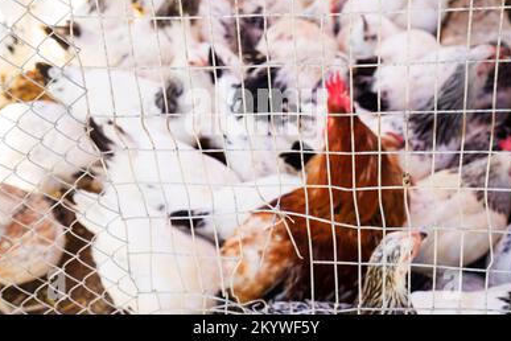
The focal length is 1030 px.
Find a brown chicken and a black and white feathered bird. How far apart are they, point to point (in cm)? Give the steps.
Brown chicken: at (328, 221), depth ≈ 129.0 cm
Black and white feathered bird: at (374, 284), depth ≈ 131.7 cm
Gap across the image ≈ 10.3 cm
Depth gap = 131.7 - 129.0 = 2.7 cm
Straight-line distance = √(gap across the image² + depth gap²) = √(10.3² + 2.7²) = 10.6 cm
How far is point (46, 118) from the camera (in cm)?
135.6
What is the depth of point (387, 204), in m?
1.326
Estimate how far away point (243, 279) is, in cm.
133.1
